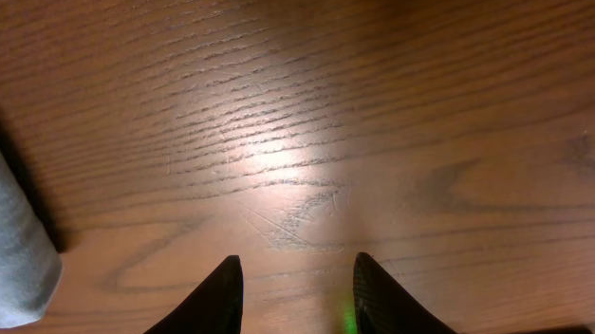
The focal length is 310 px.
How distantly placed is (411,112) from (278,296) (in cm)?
16.7

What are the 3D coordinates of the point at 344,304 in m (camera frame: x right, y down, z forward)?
(0.037, 0.108, 0.242)

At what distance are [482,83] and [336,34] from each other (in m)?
0.075

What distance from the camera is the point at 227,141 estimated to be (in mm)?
163

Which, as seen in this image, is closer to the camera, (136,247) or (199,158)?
(199,158)

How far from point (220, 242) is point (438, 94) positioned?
0.513ft

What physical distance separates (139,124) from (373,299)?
0.140 metres

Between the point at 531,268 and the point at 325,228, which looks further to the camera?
the point at 531,268

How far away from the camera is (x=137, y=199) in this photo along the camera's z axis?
18.4 cm

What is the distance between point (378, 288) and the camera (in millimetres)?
70

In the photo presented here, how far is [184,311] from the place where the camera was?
2.41 inches

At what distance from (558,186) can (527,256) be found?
0.061 m

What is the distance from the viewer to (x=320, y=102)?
15.1 cm

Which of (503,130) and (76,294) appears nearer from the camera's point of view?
(503,130)

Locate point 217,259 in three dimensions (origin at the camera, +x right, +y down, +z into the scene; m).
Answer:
(-0.055, 0.064, 0.213)

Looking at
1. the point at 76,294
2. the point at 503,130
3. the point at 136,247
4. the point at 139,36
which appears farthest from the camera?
the point at 76,294

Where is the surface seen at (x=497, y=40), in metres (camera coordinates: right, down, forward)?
(0.089, -0.056, 0.136)

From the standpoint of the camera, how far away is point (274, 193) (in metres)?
0.181

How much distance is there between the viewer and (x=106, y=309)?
24.4cm

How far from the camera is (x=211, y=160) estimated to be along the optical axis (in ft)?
0.554

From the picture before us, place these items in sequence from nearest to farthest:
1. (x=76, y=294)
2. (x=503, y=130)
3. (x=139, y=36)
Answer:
(x=139, y=36), (x=503, y=130), (x=76, y=294)

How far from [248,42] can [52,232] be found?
180 millimetres

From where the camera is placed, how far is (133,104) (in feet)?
0.496
